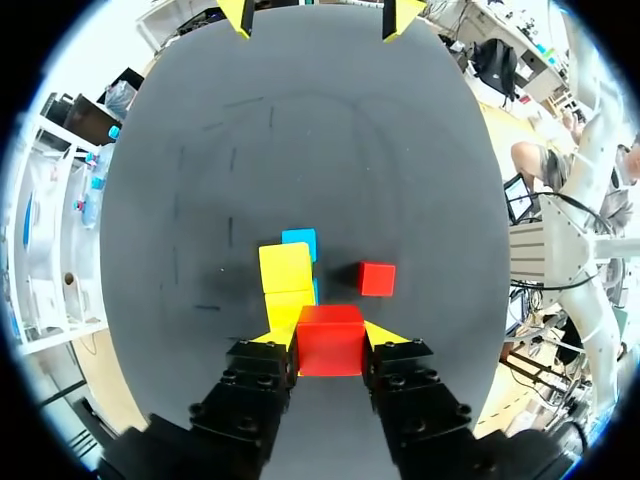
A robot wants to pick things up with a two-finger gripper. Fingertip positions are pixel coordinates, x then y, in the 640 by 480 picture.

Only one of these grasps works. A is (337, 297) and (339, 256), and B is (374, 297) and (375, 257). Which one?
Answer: B

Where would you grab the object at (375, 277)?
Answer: [[346, 276], [396, 278]]

